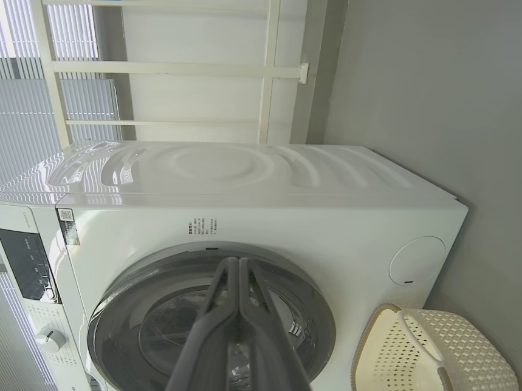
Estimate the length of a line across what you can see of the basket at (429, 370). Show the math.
Physical size ~ 28.7 cm
Endpoints: (352, 370), (513, 370)
Size in the image = 513 - 352 = 161 px
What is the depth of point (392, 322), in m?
0.558
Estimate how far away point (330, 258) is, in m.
0.498
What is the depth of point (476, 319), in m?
0.485
